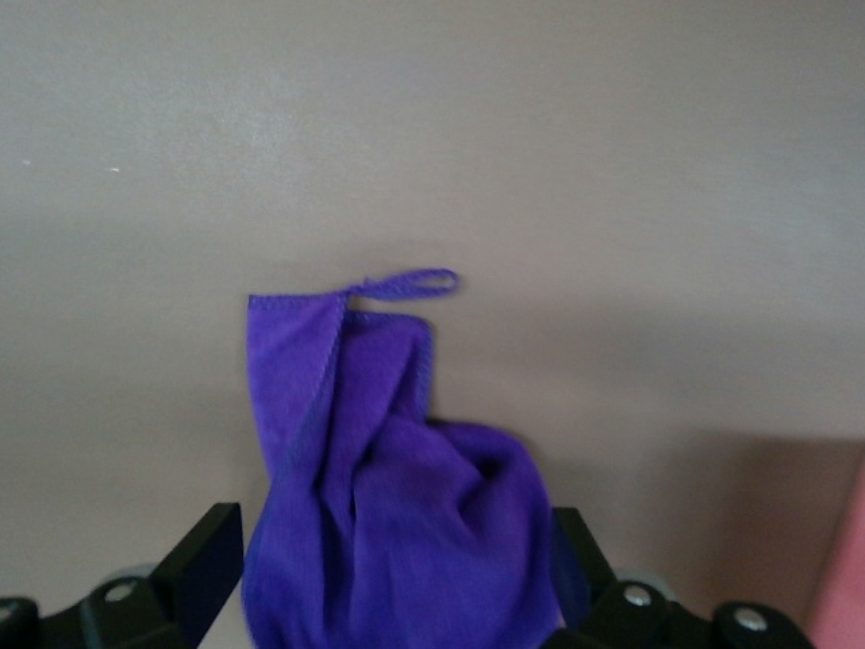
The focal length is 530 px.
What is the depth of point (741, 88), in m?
0.217
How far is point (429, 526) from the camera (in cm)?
22.2
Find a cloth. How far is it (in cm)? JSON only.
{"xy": [393, 460], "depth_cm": 22.6}
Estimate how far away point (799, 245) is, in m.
0.227
